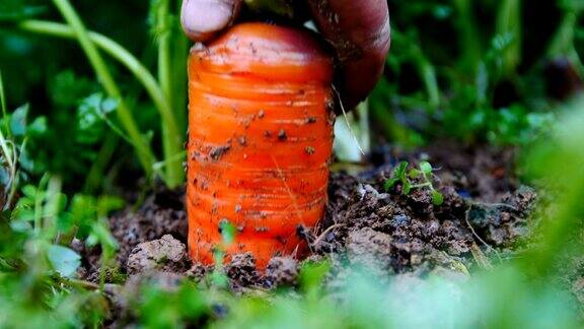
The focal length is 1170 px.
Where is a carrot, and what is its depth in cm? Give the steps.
Position in the image: (258, 141)
Edges: (258, 267), (268, 25)
Span in pixels = √((268 − 258)² + (267 − 25)²) = 242 px
Actual span ≈ 7.5 cm
Distance = focal length × actual span ÷ span in pixels = 1170 × 7.5 ÷ 242 = 36.3 cm
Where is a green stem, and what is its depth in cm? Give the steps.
Position in the image: (118, 57)
Edges: (24, 20), (178, 130)
Span in pixels = √((178 − 24)² + (130 − 20)²) = 189 px
Actual span ≈ 7.5 cm
Distance = focal length × actual span ÷ span in pixels = 1170 × 7.5 ÷ 189 = 46.4 cm
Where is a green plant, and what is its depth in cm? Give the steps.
Position in the image: (415, 176)
Edges: (392, 173), (443, 196)
Span in pixels = √((443 − 392)² + (196 − 173)²) = 56 px
Actual span ≈ 1.8 cm
Distance = focal length × actual span ÷ span in pixels = 1170 × 1.8 ÷ 56 = 37.6 cm
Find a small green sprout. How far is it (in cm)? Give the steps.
Position in the image: (220, 253)
Edges: (218, 286), (227, 219)
Span in pixels = √((227 − 218)² + (286 − 219)²) = 68 px
Actual span ≈ 1.9 cm
Distance = focal length × actual span ÷ span in pixels = 1170 × 1.9 ÷ 68 = 32.7 cm
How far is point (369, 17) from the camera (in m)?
0.357
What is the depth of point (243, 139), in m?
0.360
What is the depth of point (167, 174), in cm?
46.6
